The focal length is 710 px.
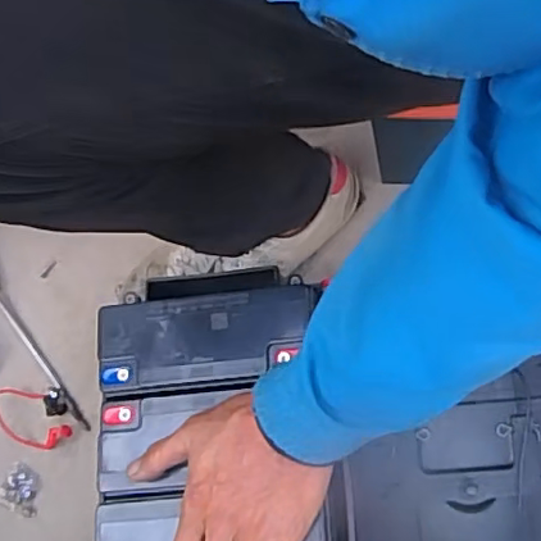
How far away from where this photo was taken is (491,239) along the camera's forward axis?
1.038 feet

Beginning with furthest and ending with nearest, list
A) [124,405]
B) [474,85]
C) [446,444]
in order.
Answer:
[446,444] → [124,405] → [474,85]

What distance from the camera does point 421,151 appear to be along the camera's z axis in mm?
696

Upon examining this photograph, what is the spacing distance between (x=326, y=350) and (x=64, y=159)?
182 mm

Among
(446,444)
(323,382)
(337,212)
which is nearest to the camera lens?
(323,382)

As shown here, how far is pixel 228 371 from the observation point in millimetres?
557

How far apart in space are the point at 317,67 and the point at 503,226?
125mm

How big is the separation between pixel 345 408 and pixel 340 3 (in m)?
0.254

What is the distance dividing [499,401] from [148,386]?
0.307 meters

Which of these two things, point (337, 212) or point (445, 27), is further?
point (337, 212)

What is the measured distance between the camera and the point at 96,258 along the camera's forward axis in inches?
31.09

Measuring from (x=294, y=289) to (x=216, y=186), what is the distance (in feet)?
0.375

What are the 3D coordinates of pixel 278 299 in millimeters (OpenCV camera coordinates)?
(8, 23, 559)

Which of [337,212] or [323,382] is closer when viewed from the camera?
[323,382]

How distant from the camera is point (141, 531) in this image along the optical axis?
0.540 m

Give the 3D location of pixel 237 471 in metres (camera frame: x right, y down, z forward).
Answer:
(-0.021, 0.138, 0.495)

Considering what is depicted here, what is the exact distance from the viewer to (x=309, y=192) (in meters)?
0.660

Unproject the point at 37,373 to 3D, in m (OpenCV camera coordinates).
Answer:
(-0.239, 0.107, 0.765)

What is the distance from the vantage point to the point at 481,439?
0.618 m

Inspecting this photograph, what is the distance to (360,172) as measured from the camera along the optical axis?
29.39 inches

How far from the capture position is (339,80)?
1.214 feet

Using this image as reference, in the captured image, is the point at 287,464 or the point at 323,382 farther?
the point at 287,464

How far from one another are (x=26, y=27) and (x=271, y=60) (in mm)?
111
